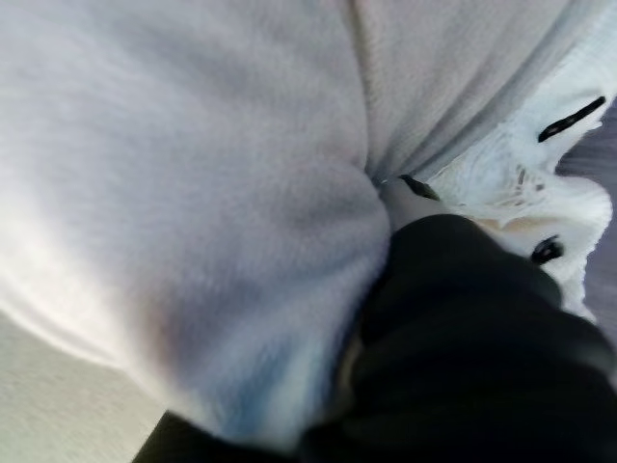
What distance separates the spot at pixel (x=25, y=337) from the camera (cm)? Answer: 33.5 cm
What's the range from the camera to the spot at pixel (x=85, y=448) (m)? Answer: 0.371 m
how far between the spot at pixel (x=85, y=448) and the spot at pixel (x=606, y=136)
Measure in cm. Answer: 57.3 cm
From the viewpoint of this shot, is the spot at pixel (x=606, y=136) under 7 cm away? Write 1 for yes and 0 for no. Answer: 0
